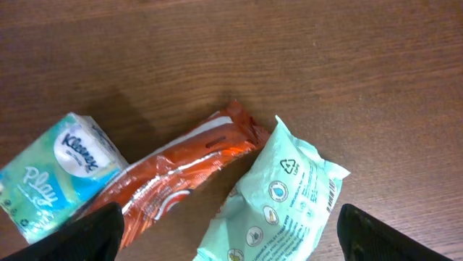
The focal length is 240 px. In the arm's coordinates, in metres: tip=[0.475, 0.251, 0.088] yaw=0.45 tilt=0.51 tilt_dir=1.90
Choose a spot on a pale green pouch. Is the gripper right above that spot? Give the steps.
Pale green pouch: pixel (268, 225)
Where the gripper would land: (221, 182)
Error right in the image: about 0.026 m
Error up in the image: about -0.017 m
Image right, in the arm's axes = (cos(yaw), sin(yaw)) = (cos(0.45), sin(0.45)) = (0.900, 0.435)
Image up, in the arm's axes = (-sin(yaw), cos(yaw)) = (-0.435, 0.900)
Move = error right * image right + error up * image up = 0.026 * (0.900, 0.435) + (-0.017) * (-0.435, 0.900) = (0.031, -0.004) m
New position = tip + move = (0.475, 0.251) + (0.031, -0.004) = (0.506, 0.247) m
Length of the move = sqrt(0.031^2 + (-0.004)^2) = 0.031 m
Lined up (within 0.02 m)? 0.031 >= 0.02, so no
